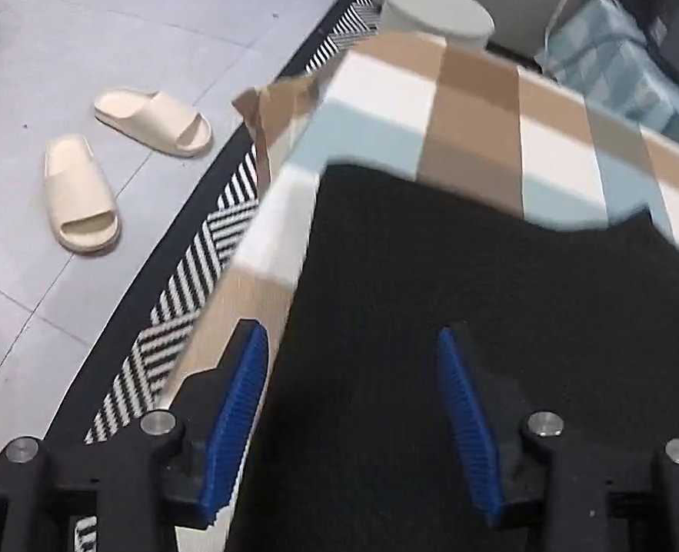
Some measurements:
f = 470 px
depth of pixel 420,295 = 20.8 centimeters.
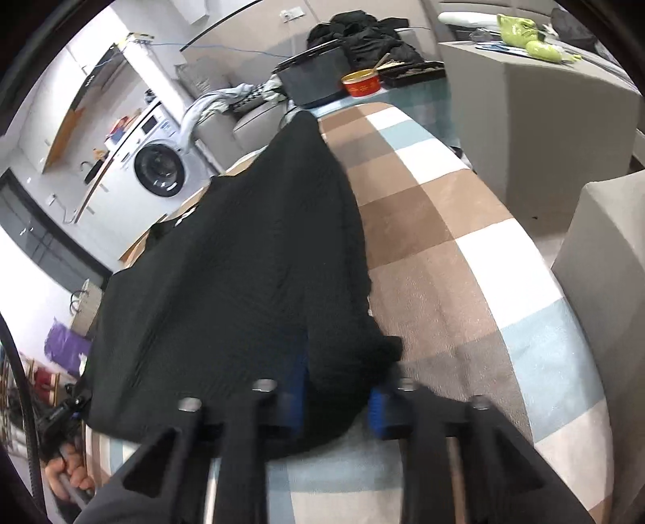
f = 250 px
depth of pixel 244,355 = 15.2 centimeters.
